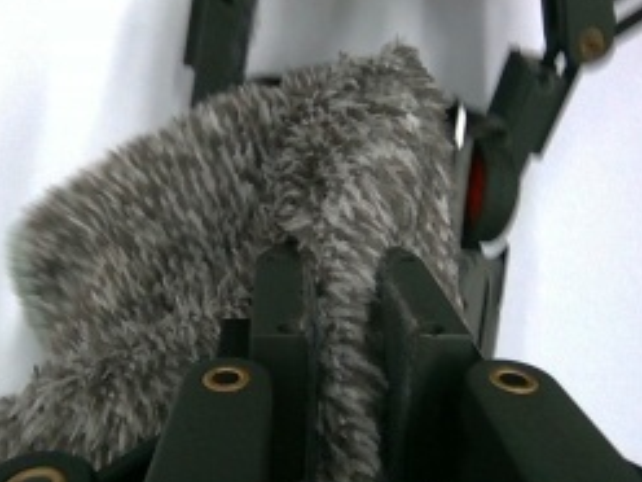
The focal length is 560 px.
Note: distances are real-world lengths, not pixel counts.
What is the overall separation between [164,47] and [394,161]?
0.362 ft

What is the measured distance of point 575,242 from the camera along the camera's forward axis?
17.0 centimetres

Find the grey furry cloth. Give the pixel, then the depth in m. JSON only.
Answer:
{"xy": [229, 239], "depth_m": 0.094}

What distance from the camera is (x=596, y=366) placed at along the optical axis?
0.16 m

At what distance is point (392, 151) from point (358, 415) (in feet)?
0.14

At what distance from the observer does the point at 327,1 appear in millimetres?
182

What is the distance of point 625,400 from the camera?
160 mm

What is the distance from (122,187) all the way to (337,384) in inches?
1.88

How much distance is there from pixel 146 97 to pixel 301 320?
0.12 metres

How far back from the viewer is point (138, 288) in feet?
0.31

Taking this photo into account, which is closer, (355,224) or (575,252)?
(355,224)

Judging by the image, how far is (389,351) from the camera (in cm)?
7.9

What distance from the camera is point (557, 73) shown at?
0.14m

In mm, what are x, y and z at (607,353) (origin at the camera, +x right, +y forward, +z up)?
(80, 162, -32)

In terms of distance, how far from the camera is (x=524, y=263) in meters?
0.17

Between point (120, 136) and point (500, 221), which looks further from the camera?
point (120, 136)

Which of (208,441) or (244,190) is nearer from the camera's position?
(208,441)

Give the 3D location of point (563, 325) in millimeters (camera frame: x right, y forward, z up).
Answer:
(68, 163, -24)
